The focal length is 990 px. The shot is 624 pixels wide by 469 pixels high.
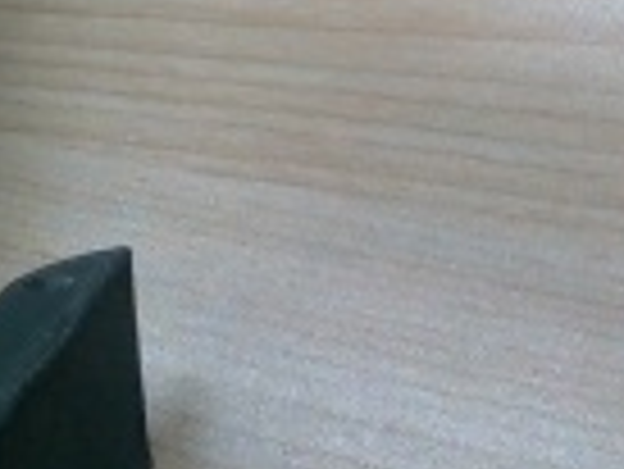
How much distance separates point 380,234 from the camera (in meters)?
0.120

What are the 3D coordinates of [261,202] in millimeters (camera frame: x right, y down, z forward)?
(-6, -4, 123)

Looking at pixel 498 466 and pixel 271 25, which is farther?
pixel 271 25

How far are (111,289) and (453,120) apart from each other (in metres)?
0.058

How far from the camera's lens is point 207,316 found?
116 millimetres

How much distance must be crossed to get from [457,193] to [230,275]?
3.0cm

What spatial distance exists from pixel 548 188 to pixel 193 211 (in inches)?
1.73

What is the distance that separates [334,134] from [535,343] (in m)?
0.038

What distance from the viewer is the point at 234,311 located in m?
0.116

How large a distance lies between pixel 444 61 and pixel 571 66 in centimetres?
1.7

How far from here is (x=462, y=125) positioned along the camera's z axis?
0.417 ft

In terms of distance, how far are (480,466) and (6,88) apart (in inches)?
3.13

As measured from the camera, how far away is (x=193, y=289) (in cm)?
11.8

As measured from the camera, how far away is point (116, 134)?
0.427 ft

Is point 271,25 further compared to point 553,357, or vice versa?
point 271,25

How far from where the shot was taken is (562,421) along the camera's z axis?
10.6 cm

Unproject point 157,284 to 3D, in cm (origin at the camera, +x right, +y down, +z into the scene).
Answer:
(-1.8, 0.6, 11.9)

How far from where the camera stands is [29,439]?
0.234 ft

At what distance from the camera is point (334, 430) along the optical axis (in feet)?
0.354

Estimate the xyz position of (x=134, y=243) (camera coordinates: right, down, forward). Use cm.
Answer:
(-2.1, 0.1, 12.2)

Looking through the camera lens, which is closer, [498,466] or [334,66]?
[498,466]
